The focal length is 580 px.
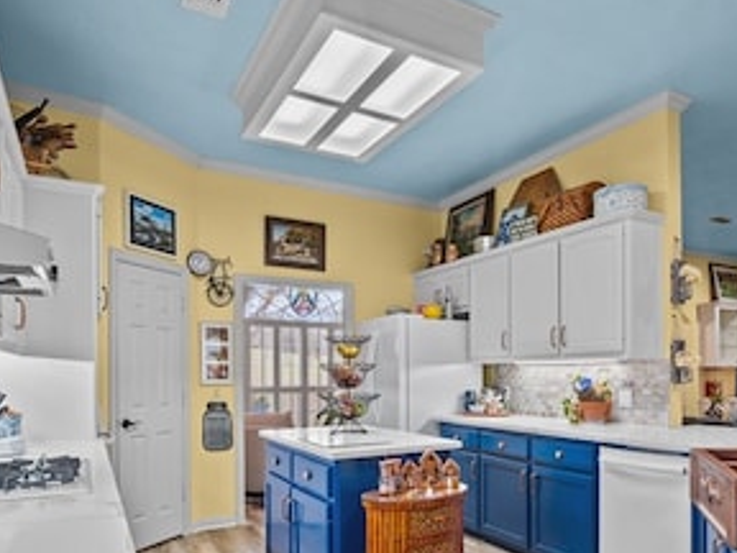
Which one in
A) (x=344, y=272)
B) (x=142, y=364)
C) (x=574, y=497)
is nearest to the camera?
(x=574, y=497)

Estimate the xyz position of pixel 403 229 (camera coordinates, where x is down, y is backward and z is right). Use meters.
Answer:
(-0.40, -5.83, 0.42)

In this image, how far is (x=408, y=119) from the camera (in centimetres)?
339

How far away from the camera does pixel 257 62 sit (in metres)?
3.51

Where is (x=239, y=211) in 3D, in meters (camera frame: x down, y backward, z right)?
(-0.46, -5.22, -0.95)

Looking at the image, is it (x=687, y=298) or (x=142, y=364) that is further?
(x=142, y=364)

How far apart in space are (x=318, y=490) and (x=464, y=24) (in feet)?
7.44

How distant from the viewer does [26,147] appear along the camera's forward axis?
13.1 ft

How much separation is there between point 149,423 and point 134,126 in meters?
2.04

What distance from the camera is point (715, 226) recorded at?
625cm

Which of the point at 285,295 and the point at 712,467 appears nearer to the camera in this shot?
the point at 712,467

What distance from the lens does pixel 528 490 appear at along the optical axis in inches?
134

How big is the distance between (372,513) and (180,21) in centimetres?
250

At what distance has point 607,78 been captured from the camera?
3326 millimetres

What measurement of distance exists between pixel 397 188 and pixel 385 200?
0.22 m

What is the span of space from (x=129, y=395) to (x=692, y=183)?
483 cm

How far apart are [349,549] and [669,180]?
9.03 feet

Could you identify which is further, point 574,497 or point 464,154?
point 464,154

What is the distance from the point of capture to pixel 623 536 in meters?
2.68

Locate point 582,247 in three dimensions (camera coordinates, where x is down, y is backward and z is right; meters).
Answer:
(-0.17, -3.64, 1.41)

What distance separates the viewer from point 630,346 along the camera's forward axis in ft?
10.6

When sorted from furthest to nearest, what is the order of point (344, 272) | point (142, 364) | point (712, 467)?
point (344, 272), point (142, 364), point (712, 467)

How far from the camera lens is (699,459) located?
6.81 feet
